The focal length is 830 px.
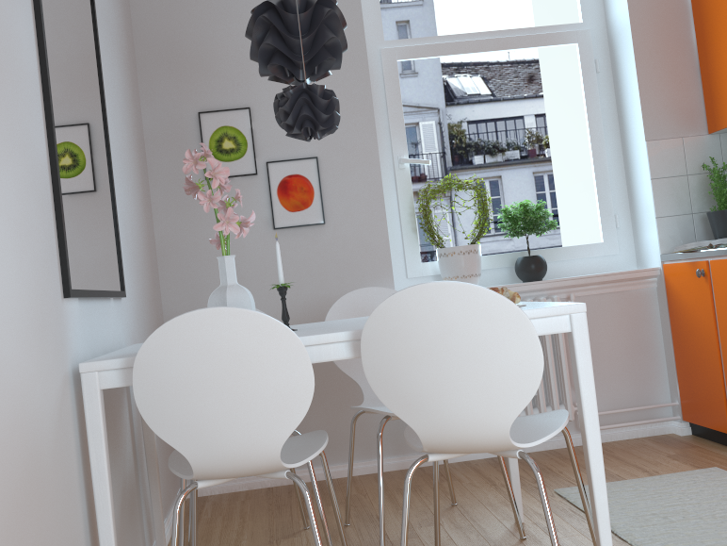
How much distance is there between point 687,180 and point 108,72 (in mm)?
2726

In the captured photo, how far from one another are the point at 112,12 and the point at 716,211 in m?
2.80

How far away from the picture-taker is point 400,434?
3.97 metres

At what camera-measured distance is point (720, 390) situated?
3655mm

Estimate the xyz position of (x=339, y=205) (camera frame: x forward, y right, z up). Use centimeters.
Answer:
(397, -12, 32)

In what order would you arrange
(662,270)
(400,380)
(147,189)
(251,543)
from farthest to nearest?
(662,270)
(147,189)
(251,543)
(400,380)

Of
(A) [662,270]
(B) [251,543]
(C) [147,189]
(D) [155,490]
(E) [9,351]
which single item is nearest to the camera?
(E) [9,351]

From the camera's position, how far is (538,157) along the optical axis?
14.0ft

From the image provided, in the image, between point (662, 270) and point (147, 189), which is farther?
point (662, 270)

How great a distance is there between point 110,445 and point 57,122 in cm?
93

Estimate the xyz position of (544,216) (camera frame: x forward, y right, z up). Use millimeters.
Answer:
(4001, 861, 269)

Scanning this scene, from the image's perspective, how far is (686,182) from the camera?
13.4 feet

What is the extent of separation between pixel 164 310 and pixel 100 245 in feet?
4.56

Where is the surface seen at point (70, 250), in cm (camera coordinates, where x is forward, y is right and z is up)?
(211, -75, 6)

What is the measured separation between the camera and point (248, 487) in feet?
12.7

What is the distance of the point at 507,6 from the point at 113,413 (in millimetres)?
2953

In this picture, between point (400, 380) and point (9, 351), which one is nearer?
point (9, 351)

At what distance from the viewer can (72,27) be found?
2438mm

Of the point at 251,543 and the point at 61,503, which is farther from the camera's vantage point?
the point at 251,543

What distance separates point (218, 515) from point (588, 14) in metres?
3.05

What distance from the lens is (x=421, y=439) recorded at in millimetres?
2068

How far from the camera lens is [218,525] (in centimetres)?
331

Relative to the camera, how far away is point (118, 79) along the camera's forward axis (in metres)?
3.28
